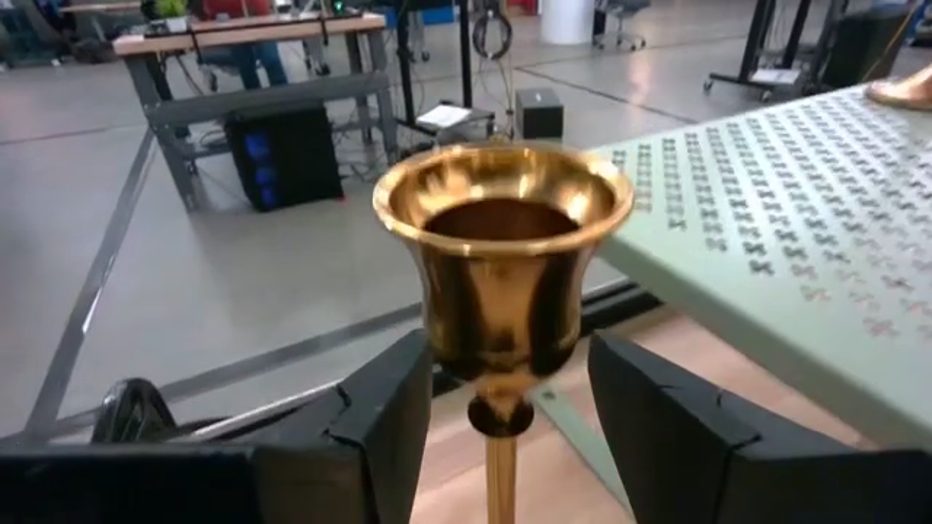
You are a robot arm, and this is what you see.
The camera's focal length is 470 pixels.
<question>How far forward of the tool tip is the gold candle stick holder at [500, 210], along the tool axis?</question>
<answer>0.009 metres</answer>
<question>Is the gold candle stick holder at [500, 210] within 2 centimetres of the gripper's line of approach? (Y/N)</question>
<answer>N</answer>
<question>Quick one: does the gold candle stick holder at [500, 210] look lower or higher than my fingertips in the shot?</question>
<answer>higher</answer>
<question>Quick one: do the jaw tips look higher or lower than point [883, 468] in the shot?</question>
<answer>higher</answer>
